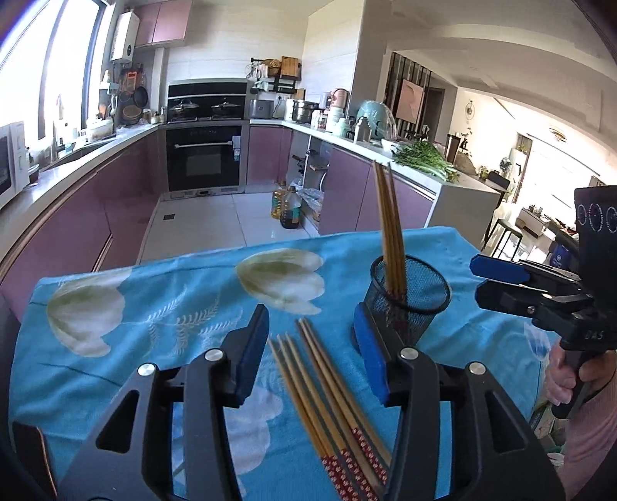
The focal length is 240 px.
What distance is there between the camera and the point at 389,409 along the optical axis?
0.631ft

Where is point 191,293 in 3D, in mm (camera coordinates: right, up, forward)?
(-151, -56, 270)

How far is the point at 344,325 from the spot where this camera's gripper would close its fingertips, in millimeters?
170

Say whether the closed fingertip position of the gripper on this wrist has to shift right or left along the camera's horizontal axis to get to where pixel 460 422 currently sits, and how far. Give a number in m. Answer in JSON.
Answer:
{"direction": "right", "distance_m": 0.047}

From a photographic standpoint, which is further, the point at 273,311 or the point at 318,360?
the point at 273,311

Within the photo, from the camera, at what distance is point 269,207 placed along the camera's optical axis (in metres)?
2.232

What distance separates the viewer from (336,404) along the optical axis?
0.192 metres

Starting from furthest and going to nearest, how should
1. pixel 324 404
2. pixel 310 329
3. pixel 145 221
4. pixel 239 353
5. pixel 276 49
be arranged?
pixel 276 49, pixel 145 221, pixel 310 329, pixel 324 404, pixel 239 353

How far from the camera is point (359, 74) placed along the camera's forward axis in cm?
148.2

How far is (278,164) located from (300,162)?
1.894 ft

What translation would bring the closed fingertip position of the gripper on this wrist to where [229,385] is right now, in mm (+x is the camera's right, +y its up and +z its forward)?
(-26, -10, -65)

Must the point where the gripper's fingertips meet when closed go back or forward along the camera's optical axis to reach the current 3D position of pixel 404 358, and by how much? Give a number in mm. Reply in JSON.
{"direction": "back", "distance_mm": 58}

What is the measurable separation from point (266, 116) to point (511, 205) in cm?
513.4

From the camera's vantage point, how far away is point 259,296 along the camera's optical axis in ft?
0.993

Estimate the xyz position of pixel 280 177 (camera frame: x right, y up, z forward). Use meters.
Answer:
(-0.324, 0.755, 2.425)

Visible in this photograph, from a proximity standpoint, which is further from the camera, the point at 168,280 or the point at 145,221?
the point at 145,221

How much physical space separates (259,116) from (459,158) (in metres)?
2.045

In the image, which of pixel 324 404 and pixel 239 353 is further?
pixel 324 404

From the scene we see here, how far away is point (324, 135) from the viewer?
1.420 metres

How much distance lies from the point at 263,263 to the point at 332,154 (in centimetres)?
125.1

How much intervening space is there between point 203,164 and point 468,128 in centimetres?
477.2

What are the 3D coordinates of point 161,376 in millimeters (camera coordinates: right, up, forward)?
(-52, -44, 62)

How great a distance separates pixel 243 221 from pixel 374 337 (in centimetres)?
197.3

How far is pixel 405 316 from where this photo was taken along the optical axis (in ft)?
0.641

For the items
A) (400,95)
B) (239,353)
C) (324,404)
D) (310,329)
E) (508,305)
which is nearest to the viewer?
(239,353)

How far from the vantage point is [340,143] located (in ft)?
4.157

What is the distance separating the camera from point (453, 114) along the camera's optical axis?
3427mm
